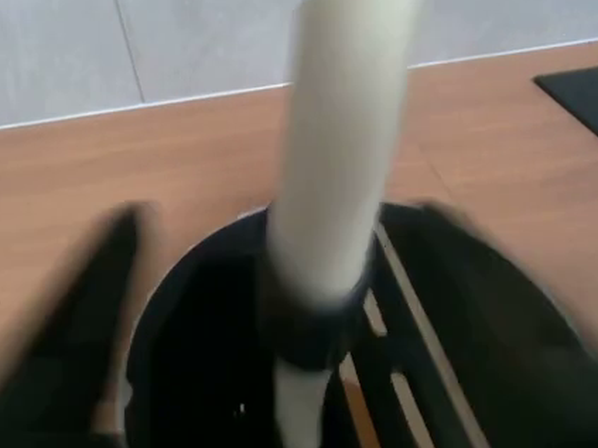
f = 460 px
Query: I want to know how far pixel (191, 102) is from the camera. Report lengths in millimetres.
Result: around 624 mm
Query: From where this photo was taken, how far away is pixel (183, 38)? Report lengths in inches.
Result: around 23.1 in
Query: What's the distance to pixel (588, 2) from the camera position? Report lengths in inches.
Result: around 28.1 in
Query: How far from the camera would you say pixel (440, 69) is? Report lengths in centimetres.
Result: around 66.3 cm
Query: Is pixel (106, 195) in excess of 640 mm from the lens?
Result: no
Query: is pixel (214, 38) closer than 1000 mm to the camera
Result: yes
